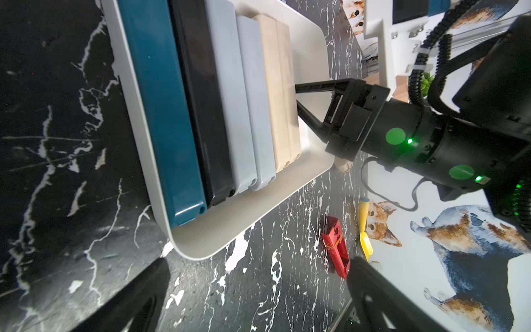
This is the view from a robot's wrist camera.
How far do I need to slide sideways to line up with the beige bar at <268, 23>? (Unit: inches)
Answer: I'd say 0.3 in right.
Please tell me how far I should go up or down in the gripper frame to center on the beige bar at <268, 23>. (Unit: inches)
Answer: You'd move 4.6 in up.
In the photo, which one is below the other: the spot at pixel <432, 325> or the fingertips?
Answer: The spot at pixel <432, 325> appears below the fingertips in the photo.
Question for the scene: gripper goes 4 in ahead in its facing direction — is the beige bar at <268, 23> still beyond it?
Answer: Yes
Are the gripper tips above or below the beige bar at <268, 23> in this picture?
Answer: The gripper tips appear below the beige bar at <268, 23> in the picture.
